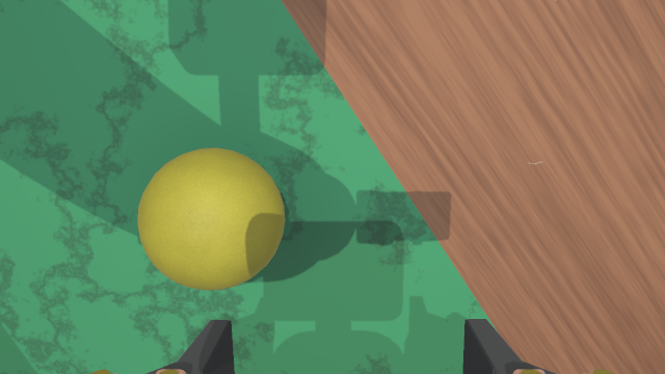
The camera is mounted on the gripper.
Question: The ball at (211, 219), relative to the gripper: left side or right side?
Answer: left

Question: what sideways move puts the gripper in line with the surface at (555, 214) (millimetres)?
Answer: right: 115

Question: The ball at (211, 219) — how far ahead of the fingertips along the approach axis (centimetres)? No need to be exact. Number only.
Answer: 5

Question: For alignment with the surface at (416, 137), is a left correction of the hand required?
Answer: No

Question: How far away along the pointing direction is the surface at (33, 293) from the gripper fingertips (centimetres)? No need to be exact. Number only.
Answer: 12

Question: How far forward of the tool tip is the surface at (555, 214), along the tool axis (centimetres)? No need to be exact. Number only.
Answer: 12

